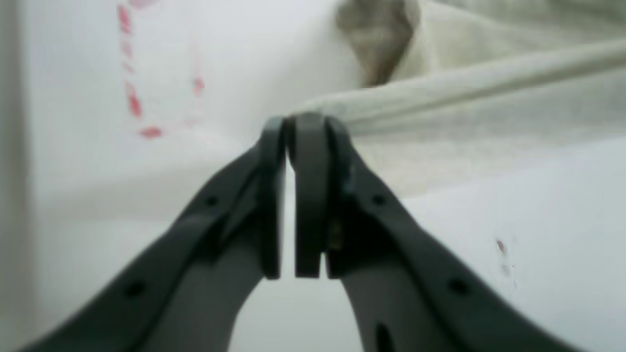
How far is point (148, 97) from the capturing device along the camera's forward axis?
1.293 feet

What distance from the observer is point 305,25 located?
0.339 m

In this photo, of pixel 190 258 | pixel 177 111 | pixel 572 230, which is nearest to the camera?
pixel 190 258

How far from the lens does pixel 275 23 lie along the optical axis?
0.350 m

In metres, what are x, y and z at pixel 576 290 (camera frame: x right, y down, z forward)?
(0.174, 0.076, 0.256)

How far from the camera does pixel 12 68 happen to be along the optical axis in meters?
0.526

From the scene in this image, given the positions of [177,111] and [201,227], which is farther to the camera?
[177,111]

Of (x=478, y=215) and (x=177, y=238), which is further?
(x=478, y=215)

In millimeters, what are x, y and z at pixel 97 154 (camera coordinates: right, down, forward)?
(-240, -24, 408)

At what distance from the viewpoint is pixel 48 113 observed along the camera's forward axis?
0.445 meters

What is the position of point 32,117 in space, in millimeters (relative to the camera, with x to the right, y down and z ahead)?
(-352, -73, 455)

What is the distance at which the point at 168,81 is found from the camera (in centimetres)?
38.7

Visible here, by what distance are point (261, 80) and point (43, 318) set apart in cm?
34.8

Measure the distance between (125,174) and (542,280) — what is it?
383 millimetres

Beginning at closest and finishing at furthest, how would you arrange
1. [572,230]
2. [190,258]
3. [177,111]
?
[190,258]
[572,230]
[177,111]

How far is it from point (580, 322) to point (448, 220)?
10.4 centimetres

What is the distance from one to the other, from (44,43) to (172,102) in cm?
23.9

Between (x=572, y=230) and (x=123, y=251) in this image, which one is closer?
(x=572, y=230)

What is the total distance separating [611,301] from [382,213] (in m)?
0.255

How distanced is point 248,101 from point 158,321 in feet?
1.018

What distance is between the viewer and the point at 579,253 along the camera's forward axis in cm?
25.7

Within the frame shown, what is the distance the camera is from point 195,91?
1.225 ft

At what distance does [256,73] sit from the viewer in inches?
13.83
